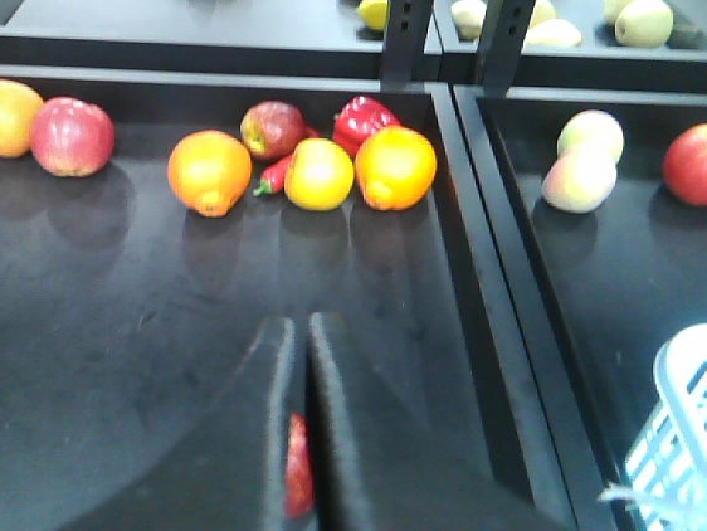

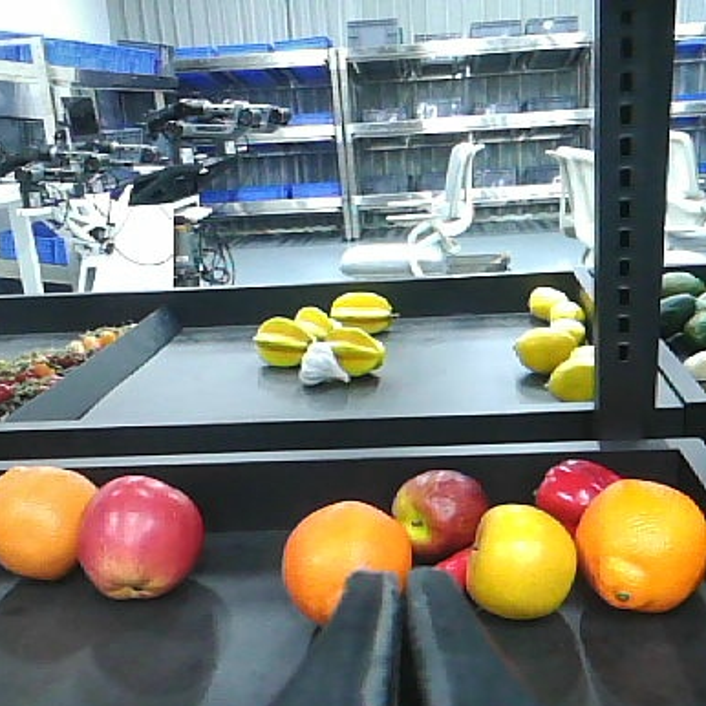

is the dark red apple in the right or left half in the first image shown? right
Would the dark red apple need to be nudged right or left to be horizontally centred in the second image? right
